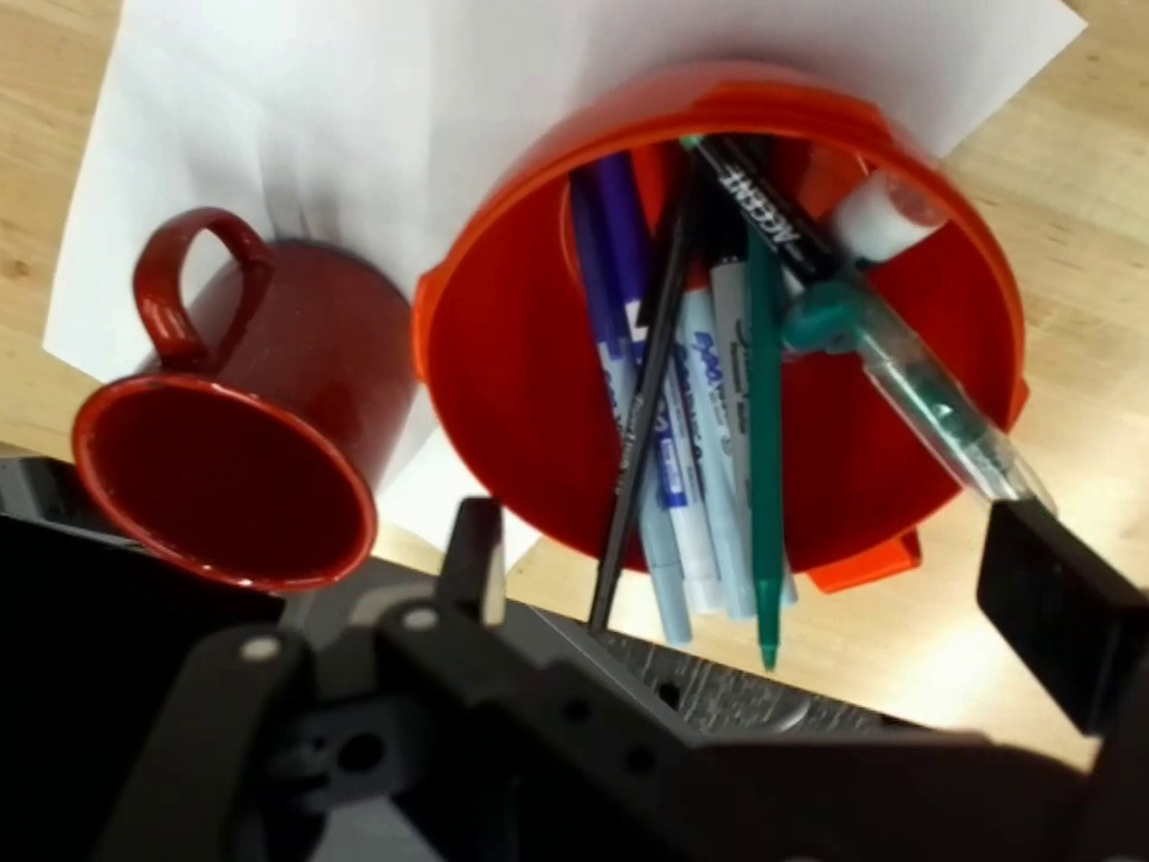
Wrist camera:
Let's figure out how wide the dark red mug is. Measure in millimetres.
about 71 mm
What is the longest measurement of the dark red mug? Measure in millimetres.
about 114 mm
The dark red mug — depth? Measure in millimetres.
about 311 mm
